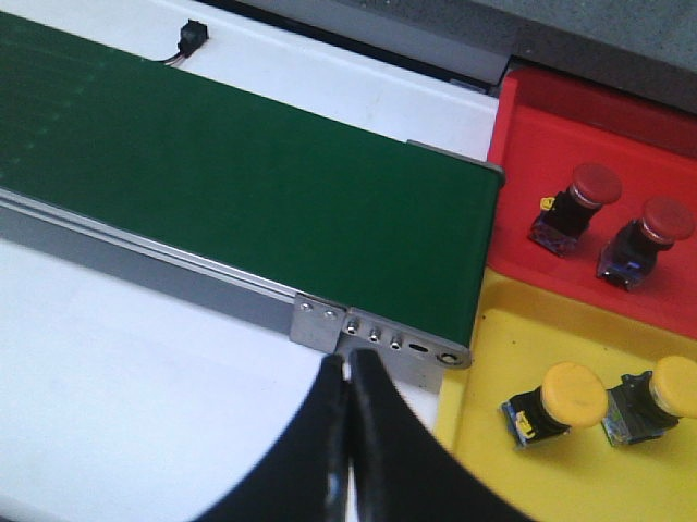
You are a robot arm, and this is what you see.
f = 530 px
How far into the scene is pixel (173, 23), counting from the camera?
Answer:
553 mm
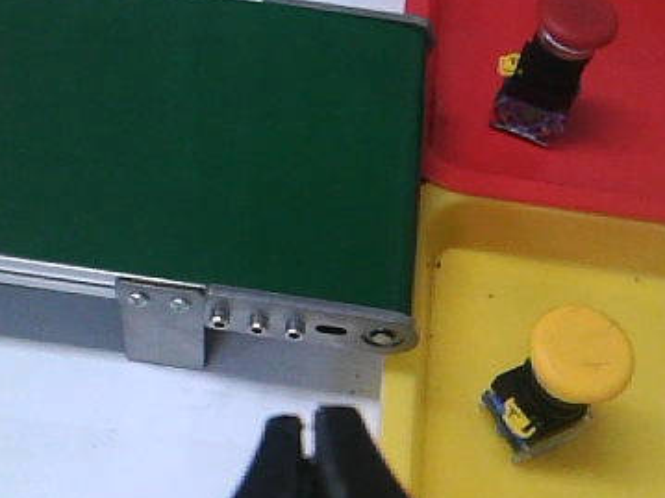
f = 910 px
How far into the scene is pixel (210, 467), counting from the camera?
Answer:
372 mm
